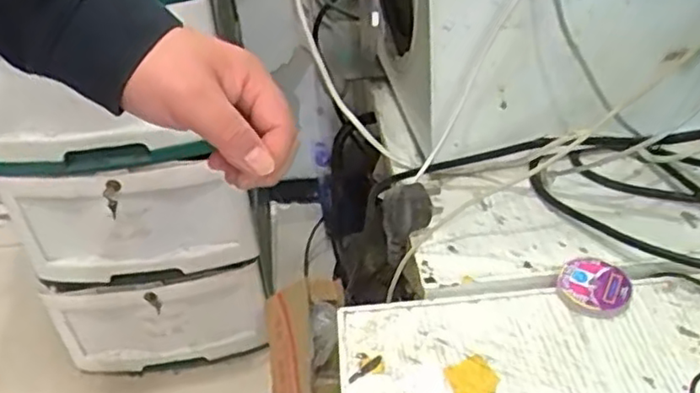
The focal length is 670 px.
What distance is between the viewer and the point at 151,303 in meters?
1.262

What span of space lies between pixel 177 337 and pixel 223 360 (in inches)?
4.98

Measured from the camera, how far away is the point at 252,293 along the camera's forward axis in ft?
4.202

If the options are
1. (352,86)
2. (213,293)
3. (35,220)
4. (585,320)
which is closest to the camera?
(585,320)

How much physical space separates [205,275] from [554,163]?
0.844 metres

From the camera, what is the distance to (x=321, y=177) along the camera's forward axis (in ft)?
5.725

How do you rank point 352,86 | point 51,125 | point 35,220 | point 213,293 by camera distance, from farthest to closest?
point 213,293 → point 35,220 → point 51,125 → point 352,86

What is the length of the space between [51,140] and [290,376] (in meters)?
0.579

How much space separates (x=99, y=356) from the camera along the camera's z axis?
136.2 centimetres

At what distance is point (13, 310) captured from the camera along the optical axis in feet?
5.443

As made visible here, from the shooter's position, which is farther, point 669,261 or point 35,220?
point 35,220

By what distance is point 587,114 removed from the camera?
1.875 ft

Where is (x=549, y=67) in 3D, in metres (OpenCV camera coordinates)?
(0.157, -0.102, 0.528)

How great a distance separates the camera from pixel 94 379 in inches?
56.84

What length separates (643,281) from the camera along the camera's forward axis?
18.60 inches

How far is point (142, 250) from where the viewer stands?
116.1 cm

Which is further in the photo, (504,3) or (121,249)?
(121,249)

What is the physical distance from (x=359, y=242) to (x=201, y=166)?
1.127 ft

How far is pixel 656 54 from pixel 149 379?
1.216 meters

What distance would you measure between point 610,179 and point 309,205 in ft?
4.223

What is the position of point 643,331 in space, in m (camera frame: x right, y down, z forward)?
(0.192, 0.088, 0.439)

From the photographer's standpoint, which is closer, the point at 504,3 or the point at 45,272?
the point at 504,3

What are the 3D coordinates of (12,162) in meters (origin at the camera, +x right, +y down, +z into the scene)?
(-0.536, -0.054, 1.067)
